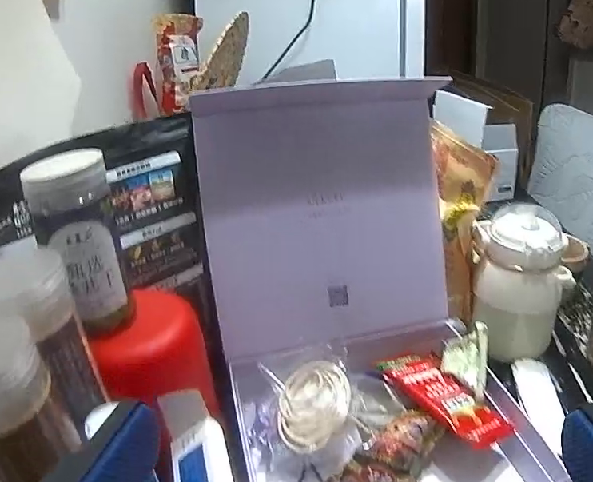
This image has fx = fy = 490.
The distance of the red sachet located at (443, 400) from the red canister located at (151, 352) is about 23.3 cm.
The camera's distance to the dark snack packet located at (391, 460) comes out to 33.5 cm.
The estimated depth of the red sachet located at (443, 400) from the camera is 37.6 cm.
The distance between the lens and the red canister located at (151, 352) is 31.3 cm.
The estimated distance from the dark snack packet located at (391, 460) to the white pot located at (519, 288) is 21.3 cm.
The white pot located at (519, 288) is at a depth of 43.6 cm.
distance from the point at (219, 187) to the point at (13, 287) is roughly 22.8 cm
